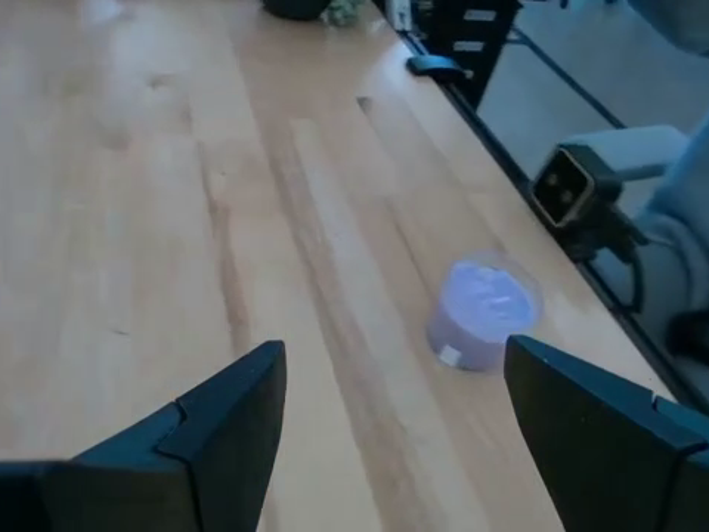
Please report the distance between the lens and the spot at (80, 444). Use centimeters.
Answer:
20.1 centimeters.
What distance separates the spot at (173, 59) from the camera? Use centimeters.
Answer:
42.1 centimeters.
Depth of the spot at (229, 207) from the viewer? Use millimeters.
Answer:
311 millimeters.
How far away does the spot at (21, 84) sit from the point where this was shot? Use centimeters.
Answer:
36.2 centimeters.
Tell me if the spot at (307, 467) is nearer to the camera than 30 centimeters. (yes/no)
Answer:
Yes.
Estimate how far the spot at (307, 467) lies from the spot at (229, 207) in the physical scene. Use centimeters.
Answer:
17.3 centimeters.
